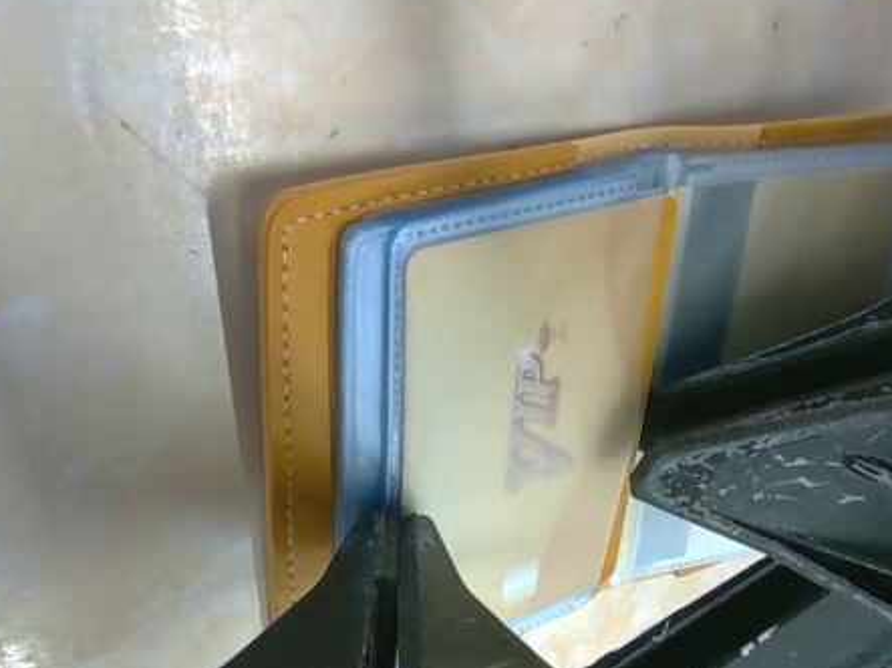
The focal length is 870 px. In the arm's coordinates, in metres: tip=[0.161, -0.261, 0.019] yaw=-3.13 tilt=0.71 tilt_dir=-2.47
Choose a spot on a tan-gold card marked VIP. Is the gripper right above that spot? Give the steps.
Tan-gold card marked VIP: at (522, 405)
Where the gripper would land: (368, 517)
Error right in the image ≈ 0.025 m
Error up in the image ≈ 0.020 m
Image right, in the arm's axes = (cos(yaw), sin(yaw)) = (cos(-3.13), sin(-3.13)) = (-1.000, -0.012)
Image up, in the arm's axes = (-sin(yaw), cos(yaw)) = (0.012, -1.000)
Move = error right × image right + error up × image up = 0.025 × (-1.000, -0.012) + 0.020 × (0.012, -1.000) = (-0.025, -0.020) m
New position = tip + move = (0.161, -0.261) + (-0.025, -0.020) = (0.136, -0.281) m
Length of the move = √((-0.025)² + (-0.020)²) = 0.032 m
Lined up (within 0.02 m)? 0.032 ≥ 0.02, so no
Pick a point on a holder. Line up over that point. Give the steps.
Holder: at (301, 385)
Where the gripper would land: (368, 517)
Error right in the image ≈ -0.015 m
Error up in the image ≈ 0.031 m
Image right, in the arm's axes = (cos(yaw), sin(yaw)) = (cos(-3.13), sin(-3.13)) = (-1.000, -0.012)
Image up, in the arm's axes = (-sin(yaw), cos(yaw)) = (0.012, -1.000)
Move = error right × image right + error up × image up = -0.015 × (-1.000, -0.012) + 0.031 × (0.012, -1.000) = (0.015, -0.031) m
New position = tip + move = (0.161, -0.261) + (0.015, -0.031) = (0.176, -0.292) m
Length of the move = √(0.015² + (-0.031)²) = 0.034 m
Lined up to begin with (within 0.02 m)? 0.034 ≥ 0.02, so no
